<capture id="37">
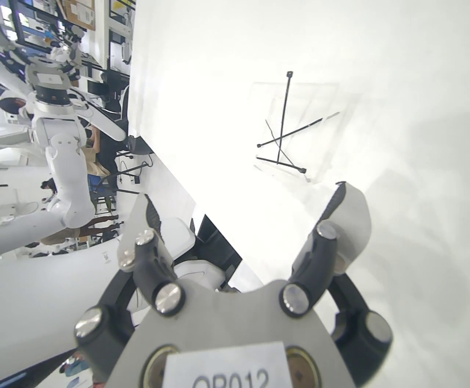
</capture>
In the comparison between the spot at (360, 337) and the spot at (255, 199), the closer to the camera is the spot at (360, 337).
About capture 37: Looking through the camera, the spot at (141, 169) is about two hundred seventy-six centimetres away.
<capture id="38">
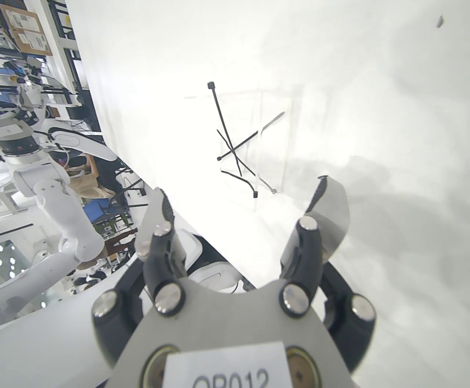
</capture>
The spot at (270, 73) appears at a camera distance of fourteen centimetres.
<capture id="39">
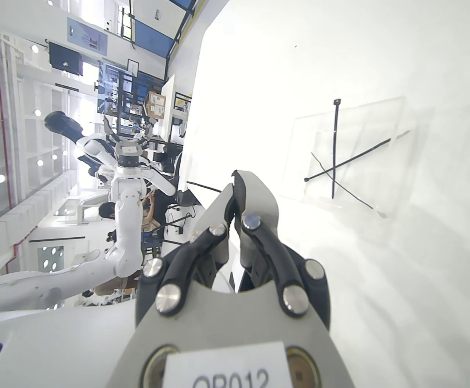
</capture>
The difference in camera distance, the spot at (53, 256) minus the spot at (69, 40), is ninety centimetres.
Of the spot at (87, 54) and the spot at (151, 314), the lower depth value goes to the spot at (151, 314).
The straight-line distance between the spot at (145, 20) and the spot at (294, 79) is four hundred forty-five centimetres.
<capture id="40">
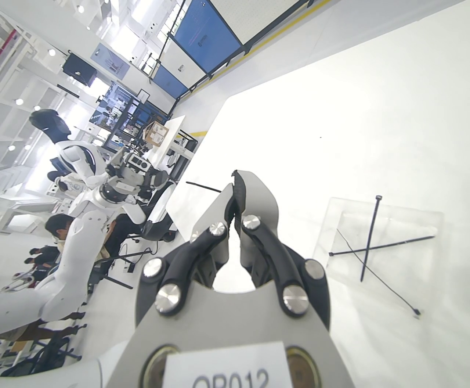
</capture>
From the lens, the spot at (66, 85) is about three hundred sixty-nine centimetres away.
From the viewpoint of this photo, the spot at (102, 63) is three hundred fifty-four centimetres away.
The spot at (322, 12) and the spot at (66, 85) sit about five hundred twenty centimetres from each other.
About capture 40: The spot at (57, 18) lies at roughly three hundred two centimetres from the camera.
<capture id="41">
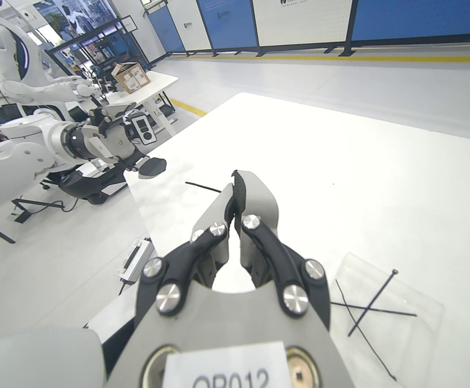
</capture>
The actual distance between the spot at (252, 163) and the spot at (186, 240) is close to twenty-four centimetres.
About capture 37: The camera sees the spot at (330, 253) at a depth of seven centimetres.
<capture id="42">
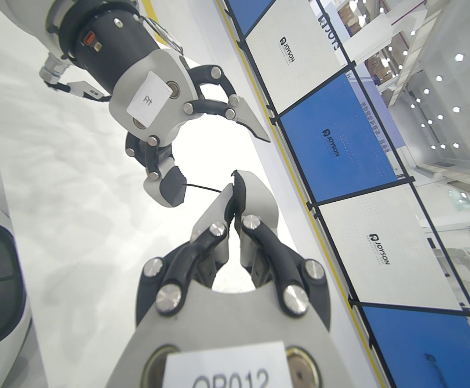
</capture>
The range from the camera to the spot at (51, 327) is seventeen centimetres.
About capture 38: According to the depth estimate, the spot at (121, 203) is two hundred eighty-five centimetres from the camera.
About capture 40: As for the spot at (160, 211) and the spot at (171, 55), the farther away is the spot at (171, 55).
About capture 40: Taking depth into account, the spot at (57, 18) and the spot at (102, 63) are eighty-eight centimetres apart.
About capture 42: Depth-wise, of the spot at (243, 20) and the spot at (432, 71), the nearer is the spot at (243, 20).
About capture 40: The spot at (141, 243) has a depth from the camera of two hundred eighty-one centimetres.
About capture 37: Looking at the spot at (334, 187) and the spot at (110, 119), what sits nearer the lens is the spot at (334, 187).
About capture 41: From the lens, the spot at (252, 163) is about forty-three centimetres away.
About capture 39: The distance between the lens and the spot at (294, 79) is twenty-five centimetres.
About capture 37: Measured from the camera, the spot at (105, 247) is forty-four centimetres away.
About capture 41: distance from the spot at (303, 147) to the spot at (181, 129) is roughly one hundred ninety-three centimetres
